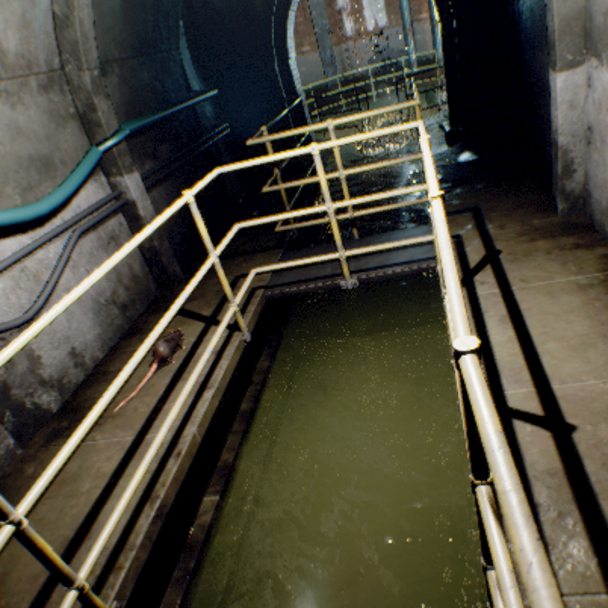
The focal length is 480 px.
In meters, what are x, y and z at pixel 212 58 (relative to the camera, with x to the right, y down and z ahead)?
(-1.63, -4.48, 9.77)

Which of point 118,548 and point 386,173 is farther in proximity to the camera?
point 386,173

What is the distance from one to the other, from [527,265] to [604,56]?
158 cm

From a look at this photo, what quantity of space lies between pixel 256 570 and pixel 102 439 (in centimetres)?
145

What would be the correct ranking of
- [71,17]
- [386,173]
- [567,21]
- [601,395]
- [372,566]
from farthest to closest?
[386,173]
[71,17]
[567,21]
[372,566]
[601,395]

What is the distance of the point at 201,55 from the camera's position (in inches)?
367

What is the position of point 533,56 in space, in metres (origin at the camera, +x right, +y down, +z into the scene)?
(2.68, -2.82, 5.71)

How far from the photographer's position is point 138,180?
544cm

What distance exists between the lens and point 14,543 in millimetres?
2841

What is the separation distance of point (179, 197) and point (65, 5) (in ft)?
7.99

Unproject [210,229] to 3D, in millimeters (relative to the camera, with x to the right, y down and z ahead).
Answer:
(-1329, -1045, 7464)

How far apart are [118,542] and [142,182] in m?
3.93

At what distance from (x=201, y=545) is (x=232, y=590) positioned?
372 millimetres

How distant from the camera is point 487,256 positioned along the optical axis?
14.3 ft

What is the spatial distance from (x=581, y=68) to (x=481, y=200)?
1745mm

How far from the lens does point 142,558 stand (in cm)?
256

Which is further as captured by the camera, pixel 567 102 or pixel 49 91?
pixel 49 91

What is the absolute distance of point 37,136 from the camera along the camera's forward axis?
4446 mm

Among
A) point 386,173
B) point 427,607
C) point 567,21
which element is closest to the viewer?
point 427,607

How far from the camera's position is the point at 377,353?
5.24 m

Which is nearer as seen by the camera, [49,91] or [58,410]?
[58,410]

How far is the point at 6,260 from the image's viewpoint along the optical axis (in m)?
3.82

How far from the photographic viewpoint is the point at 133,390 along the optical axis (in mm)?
4000
